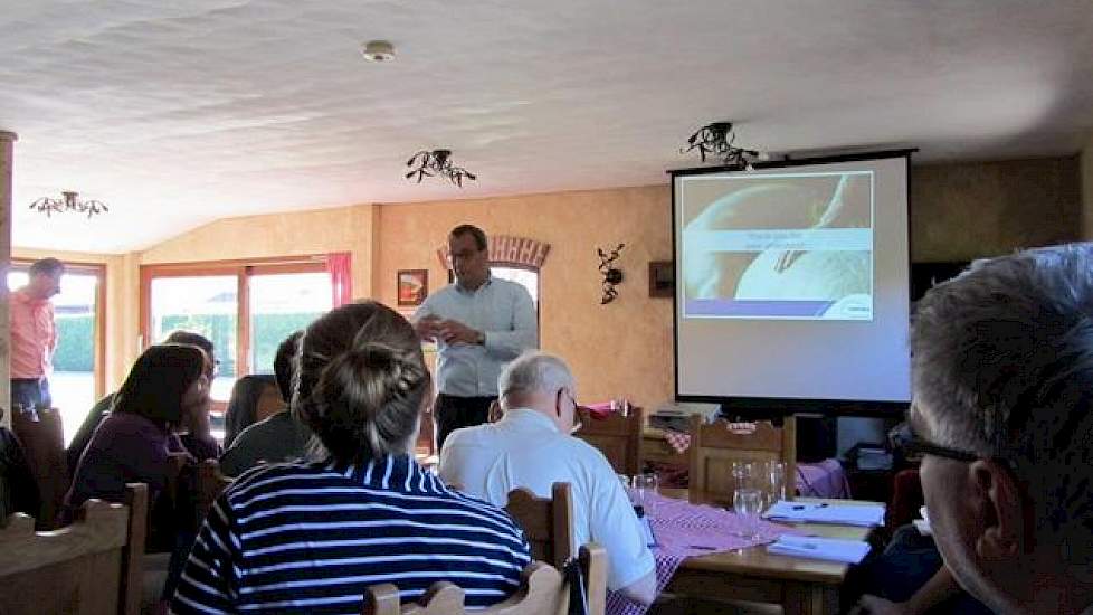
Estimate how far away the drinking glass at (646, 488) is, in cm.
302.9
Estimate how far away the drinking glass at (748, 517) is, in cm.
265.0
